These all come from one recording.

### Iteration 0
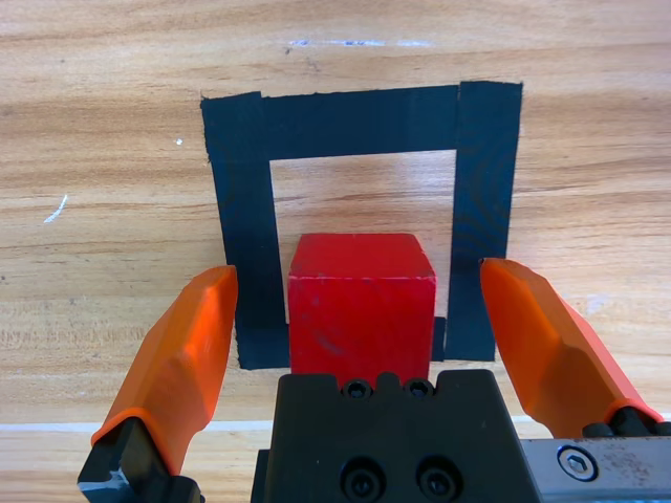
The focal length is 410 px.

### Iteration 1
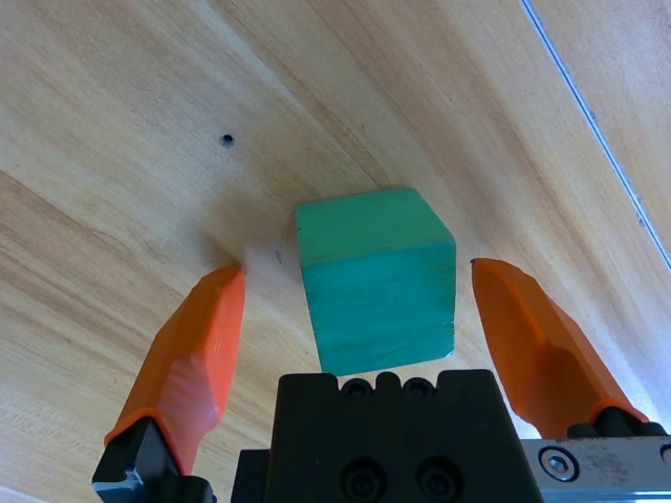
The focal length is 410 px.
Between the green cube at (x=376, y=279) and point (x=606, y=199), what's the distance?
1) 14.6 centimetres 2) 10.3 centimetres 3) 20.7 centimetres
2

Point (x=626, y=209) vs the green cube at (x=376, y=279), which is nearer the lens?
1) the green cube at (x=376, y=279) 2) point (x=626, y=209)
1

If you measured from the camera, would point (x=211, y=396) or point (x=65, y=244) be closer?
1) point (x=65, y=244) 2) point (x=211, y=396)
2

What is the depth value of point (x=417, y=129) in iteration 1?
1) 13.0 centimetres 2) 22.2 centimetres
1

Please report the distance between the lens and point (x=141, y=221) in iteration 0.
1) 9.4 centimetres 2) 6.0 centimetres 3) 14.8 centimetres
3

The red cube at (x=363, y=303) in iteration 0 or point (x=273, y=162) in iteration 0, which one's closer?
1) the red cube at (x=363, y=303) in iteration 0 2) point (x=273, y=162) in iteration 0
1

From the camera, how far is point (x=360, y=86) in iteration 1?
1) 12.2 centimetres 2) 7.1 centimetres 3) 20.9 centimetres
1

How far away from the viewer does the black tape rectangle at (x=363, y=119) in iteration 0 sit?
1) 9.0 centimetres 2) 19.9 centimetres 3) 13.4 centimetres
3

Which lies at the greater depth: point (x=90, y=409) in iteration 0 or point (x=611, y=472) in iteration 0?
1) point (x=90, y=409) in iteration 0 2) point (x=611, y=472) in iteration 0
1

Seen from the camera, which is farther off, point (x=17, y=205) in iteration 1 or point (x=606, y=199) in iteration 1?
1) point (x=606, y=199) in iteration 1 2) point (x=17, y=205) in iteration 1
1

